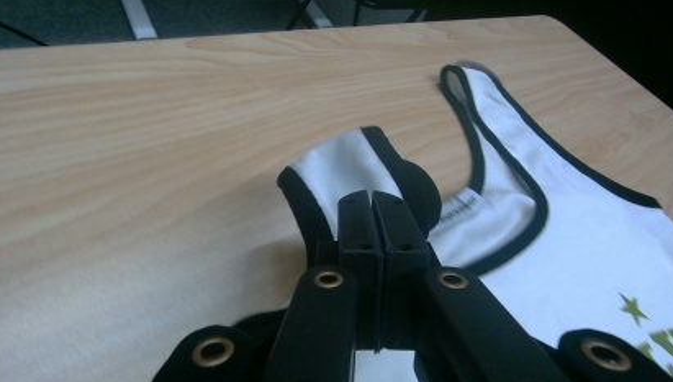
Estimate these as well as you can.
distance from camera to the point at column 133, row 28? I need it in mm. 1232 mm
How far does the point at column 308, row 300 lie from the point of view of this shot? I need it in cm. 6.4 cm
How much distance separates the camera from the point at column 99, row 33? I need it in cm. 120.5 cm
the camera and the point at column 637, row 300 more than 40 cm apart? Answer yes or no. No
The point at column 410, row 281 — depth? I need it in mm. 77 mm
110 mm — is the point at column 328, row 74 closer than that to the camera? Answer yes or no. No
